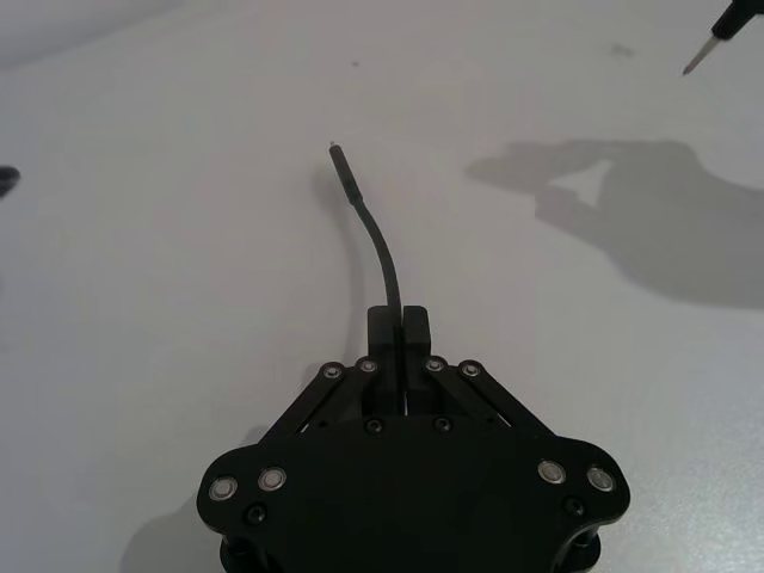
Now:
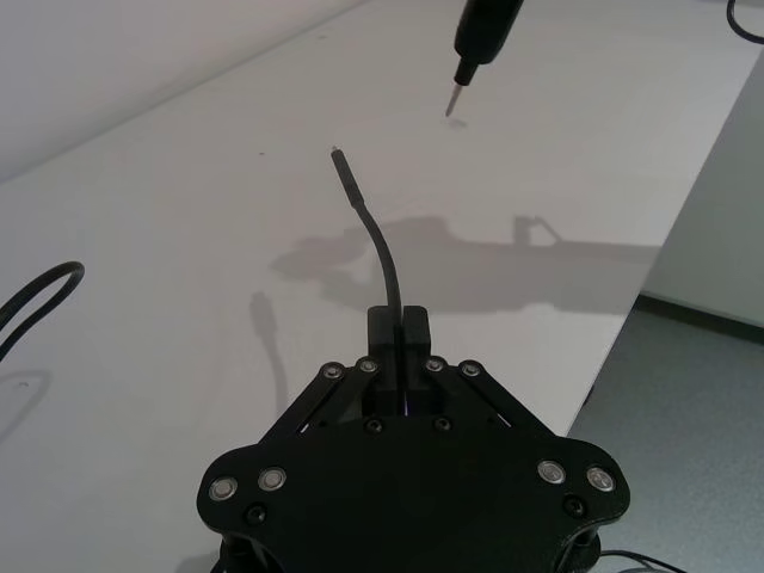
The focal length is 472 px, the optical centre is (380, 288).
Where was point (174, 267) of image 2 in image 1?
[231, 191]
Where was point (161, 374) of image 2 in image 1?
[200, 337]
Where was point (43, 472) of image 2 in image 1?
[30, 454]
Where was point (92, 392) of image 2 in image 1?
[107, 348]
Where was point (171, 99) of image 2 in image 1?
out of view
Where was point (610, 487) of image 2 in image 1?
on the gripper
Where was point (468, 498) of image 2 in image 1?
on the gripper
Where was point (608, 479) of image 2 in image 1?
on the gripper
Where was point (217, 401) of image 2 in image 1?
[273, 391]
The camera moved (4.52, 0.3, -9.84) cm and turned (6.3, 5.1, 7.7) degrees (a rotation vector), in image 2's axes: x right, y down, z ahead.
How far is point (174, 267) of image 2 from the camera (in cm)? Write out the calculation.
Same point in image 1: (231, 191)
Lens distortion: small
With the camera's turn undone = (231, 191) rotated by (-6.3, -5.1, -7.7) degrees = (177, 266)
Disparity in x = 177 - 174 = 3 px, too small to triangulate
Estimated depth ~ 36.4 cm
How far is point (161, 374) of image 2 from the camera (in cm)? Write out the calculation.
Same point in image 1: (200, 337)
Lens distortion: small
With the camera's turn undone = (200, 337) rotated by (-6.3, -5.1, -7.7) degrees = (158, 421)
Disparity in y = 421 - 374 = 47 px
Pixels from centre = 421 - 288 = 133 px
Depth = (focal length * move down - pixels from centre * move ahead) / disparity = (472 * 0.3 - 133 * (-9.84)) / 47 = (141.6 - (-1308.72)) / 47 = 1450.32 / 47 = 30.9 cm
